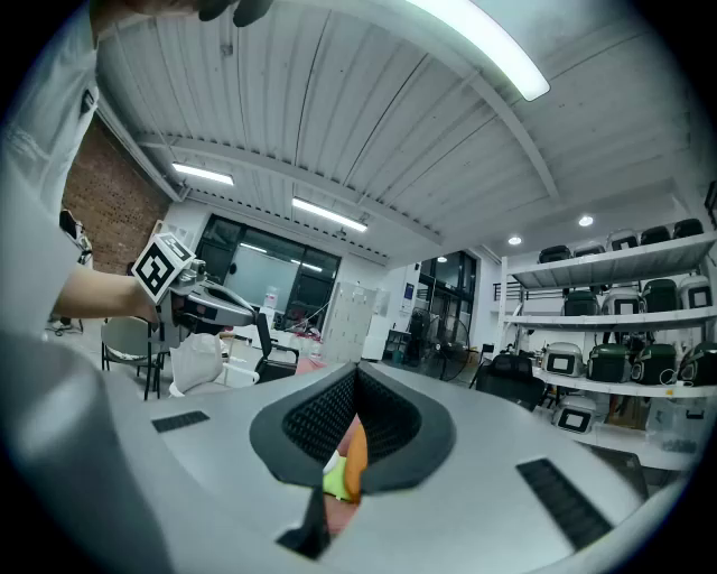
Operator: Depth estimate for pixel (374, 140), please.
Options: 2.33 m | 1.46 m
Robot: 1.46 m
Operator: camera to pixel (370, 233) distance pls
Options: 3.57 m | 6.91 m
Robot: 3.57 m
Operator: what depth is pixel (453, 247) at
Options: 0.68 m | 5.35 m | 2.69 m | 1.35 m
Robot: 2.69 m
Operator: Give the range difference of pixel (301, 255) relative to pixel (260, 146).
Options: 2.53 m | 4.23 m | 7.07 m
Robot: 2.53 m
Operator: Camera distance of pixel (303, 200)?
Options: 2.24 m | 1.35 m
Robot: 2.24 m
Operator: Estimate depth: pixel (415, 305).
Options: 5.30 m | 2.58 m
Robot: 5.30 m
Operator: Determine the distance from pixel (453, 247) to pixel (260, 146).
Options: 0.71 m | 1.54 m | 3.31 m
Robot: 3.31 m
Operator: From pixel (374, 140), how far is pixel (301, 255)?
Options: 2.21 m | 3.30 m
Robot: 3.30 m
